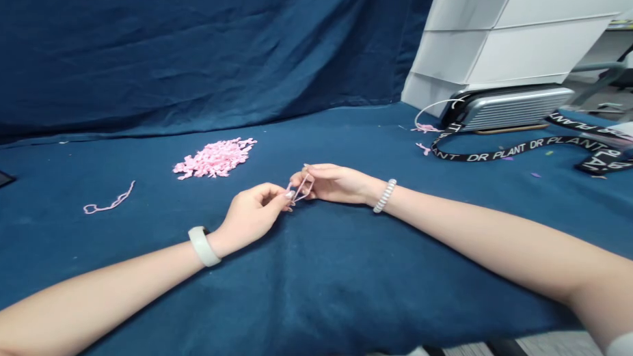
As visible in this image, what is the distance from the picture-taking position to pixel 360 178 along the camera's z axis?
1.025ft

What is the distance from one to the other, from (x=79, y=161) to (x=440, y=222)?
74.5 centimetres

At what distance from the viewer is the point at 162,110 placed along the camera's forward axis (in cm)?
56.6

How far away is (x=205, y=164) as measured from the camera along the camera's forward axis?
42.4 cm

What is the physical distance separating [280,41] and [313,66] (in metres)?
0.11

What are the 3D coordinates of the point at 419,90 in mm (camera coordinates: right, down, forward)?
(302, -347, 655)

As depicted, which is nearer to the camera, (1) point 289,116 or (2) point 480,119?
(2) point 480,119

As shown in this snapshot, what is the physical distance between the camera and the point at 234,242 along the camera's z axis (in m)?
0.25

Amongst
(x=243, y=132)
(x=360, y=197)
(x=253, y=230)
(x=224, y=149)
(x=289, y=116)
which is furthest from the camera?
(x=289, y=116)

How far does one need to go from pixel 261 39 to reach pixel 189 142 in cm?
39.2

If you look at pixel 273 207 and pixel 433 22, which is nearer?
pixel 273 207

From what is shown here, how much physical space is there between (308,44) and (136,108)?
0.54 meters

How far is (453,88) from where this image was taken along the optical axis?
0.54 meters

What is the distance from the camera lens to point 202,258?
0.781 ft

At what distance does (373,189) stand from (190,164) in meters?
0.37

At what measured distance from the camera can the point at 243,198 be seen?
0.906 feet

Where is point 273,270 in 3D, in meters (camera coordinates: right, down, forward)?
(-0.052, 0.143, 0.266)

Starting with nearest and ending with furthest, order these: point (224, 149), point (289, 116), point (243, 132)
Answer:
point (224, 149) < point (243, 132) < point (289, 116)

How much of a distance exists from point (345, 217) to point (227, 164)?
0.27 meters

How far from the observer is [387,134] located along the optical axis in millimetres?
555

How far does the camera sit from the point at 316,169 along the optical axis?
30.4cm

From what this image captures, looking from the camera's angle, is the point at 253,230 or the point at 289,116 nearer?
the point at 253,230

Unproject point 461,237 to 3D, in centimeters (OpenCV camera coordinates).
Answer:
(15.5, 8.4, 27.5)
